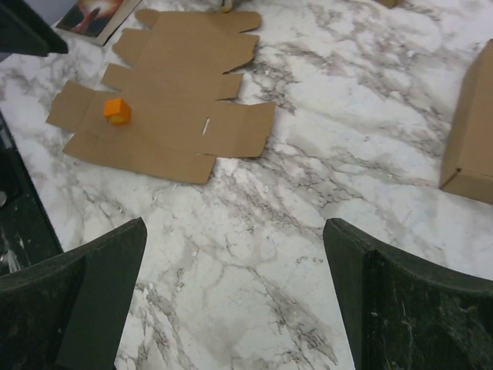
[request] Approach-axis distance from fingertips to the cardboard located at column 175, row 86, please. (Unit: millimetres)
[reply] Roughly 363 millimetres.
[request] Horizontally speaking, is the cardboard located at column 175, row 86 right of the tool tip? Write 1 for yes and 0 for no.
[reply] 0
